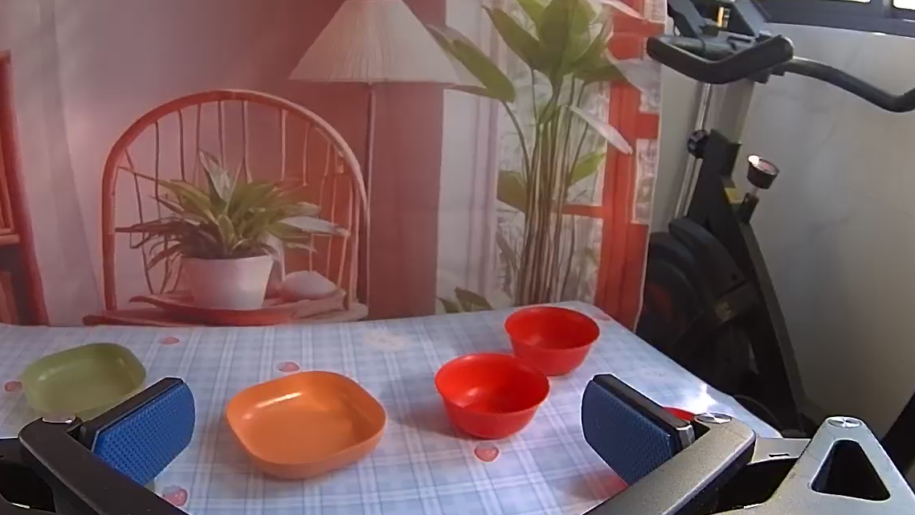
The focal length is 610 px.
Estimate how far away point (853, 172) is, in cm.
89.7
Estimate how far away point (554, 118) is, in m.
0.93
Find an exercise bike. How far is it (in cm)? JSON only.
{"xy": [712, 310], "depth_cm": 93.2}
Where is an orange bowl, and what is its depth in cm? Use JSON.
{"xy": [310, 423], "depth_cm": 61.9}
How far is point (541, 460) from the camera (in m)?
0.56
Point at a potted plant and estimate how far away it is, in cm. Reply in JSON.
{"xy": [225, 226], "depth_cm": 90.5}
